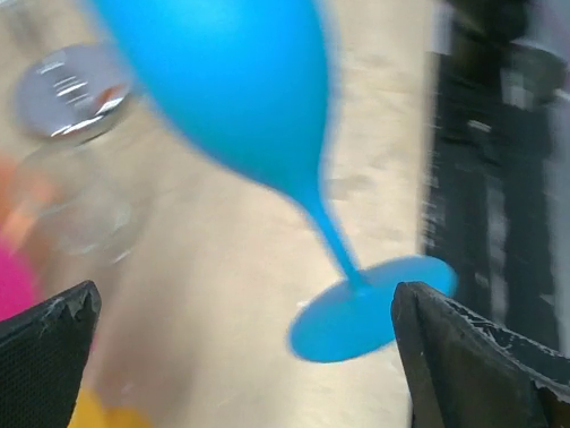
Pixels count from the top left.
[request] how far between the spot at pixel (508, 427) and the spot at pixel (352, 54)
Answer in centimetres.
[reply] roughly 53.0 centimetres
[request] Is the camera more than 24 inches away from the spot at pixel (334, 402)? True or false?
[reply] false
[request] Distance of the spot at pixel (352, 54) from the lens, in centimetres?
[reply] Roughly 56.7 centimetres.
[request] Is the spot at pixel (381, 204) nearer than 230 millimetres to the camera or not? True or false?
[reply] false
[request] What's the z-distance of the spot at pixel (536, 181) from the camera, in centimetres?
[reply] Its depth is about 45.6 centimetres.
